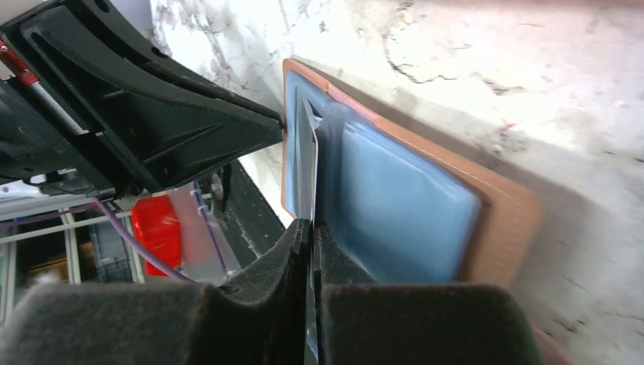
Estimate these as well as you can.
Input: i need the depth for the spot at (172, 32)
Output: Approximately 41.8 cm.
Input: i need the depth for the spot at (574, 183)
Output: Approximately 8.7 cm.
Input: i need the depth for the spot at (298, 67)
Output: Approximately 17.7 cm.
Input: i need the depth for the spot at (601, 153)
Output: Approximately 8.1 cm.
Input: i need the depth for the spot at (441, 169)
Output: Approximately 10.5 cm.
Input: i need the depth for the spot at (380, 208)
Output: Approximately 12.8 cm.
